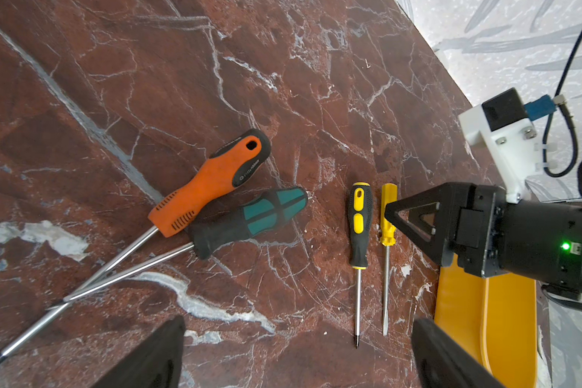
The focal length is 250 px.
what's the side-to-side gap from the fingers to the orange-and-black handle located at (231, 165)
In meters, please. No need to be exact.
left: 0.05
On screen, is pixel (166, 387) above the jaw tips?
no
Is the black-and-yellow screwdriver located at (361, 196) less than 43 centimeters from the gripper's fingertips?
yes
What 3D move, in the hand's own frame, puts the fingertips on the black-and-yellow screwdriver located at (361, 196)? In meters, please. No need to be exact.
right: 0.07, down: 0.04, forward: 0.17
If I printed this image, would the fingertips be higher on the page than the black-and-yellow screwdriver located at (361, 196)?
no
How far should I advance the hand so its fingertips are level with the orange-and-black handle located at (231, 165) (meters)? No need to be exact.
0.11
